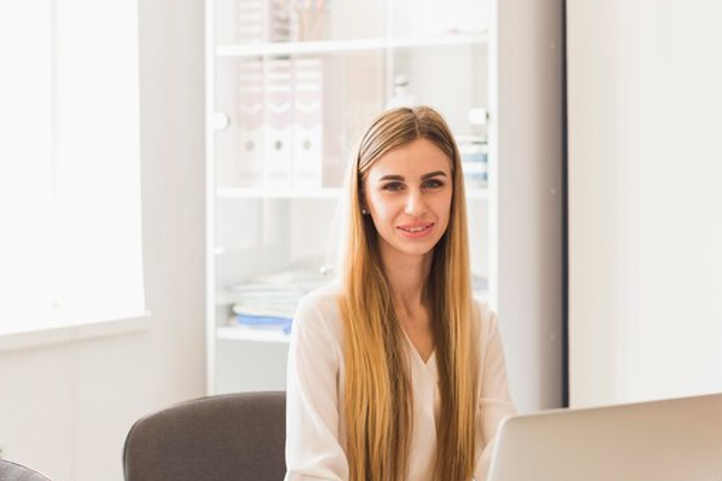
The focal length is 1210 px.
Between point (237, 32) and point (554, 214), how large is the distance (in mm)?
971

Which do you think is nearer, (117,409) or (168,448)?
(168,448)

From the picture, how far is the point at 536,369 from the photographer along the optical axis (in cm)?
313

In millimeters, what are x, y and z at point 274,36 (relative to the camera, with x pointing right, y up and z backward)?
(-232, 546, -3219)

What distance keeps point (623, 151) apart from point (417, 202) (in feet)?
4.03

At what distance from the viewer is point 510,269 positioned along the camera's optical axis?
296 cm

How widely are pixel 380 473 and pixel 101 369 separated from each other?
4.01 ft

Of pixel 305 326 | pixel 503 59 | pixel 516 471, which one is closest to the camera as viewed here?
pixel 516 471

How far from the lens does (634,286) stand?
116 inches

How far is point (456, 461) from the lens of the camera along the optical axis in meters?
1.88

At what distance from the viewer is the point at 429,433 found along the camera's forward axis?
1873 millimetres

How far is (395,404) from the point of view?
185cm

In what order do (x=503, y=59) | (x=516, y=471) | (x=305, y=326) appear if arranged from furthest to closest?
(x=503, y=59) > (x=305, y=326) > (x=516, y=471)

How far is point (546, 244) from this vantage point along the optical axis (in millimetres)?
3164

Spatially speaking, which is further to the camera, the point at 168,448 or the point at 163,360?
the point at 163,360

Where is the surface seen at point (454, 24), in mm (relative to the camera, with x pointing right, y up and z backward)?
(240, 551, -3081)

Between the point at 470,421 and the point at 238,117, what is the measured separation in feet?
5.10

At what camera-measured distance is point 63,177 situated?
3026mm

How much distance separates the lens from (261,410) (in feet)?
6.88

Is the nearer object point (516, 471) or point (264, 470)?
point (516, 471)

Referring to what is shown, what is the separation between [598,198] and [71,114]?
1335 millimetres

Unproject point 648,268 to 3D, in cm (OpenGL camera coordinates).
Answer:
(69, -7, -292)

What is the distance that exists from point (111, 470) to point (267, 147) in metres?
0.94
